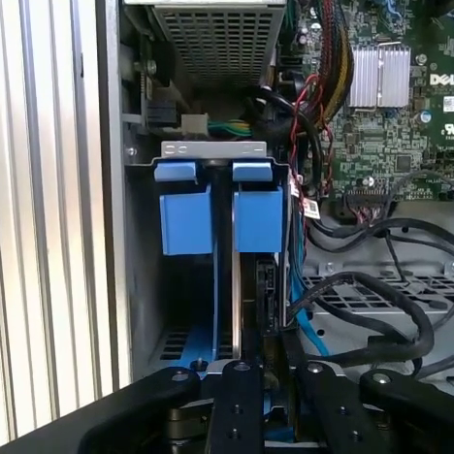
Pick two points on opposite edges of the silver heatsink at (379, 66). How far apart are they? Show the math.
Actual span ≈ 4.4 cm
Edge pixels: (378, 106), (381, 45)
Span in the image = √((381 - 378)² + (106 - 45)²) = 61 px
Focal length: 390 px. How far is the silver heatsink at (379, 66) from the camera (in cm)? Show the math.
Depth = focal length × actual span / span in the image = 390 × 4.4 / 61 = 28.1 cm
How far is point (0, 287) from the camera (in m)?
0.33
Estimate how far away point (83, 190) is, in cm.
31.9
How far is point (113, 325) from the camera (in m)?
0.16
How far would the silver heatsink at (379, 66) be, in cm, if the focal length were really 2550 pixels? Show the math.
Depth = focal length × actual span / span in the image = 2550 × 4.4 / 61 = 183.9 cm
